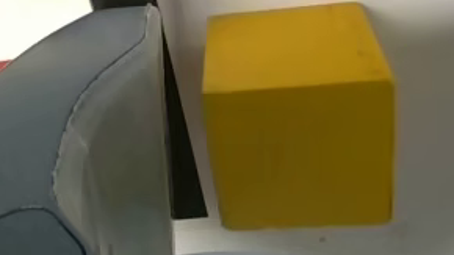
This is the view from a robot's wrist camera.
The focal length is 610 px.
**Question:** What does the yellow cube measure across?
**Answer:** Roughly 3.9 cm

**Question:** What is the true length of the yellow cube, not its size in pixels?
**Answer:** Roughly 5.5 cm

